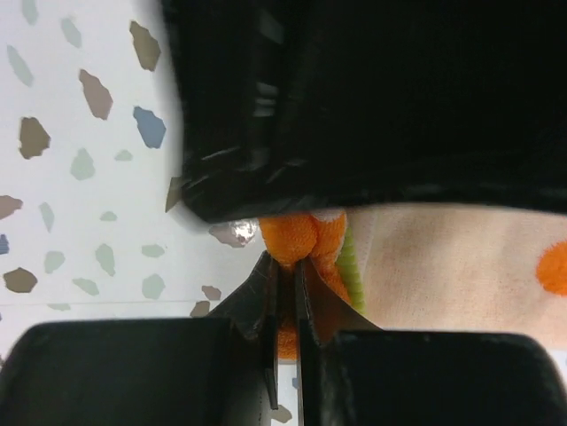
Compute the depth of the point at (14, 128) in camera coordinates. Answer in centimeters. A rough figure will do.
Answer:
The point at (14, 128) sits about 16 centimeters away.
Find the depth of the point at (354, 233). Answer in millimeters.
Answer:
Its depth is about 153 millimeters.
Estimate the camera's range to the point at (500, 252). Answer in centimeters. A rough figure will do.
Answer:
Approximately 15 centimeters.
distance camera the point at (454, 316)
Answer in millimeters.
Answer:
About 160 millimeters from the camera.
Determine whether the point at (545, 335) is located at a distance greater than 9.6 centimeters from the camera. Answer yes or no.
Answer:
Yes
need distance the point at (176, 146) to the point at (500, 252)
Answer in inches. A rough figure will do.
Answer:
About 6 inches.
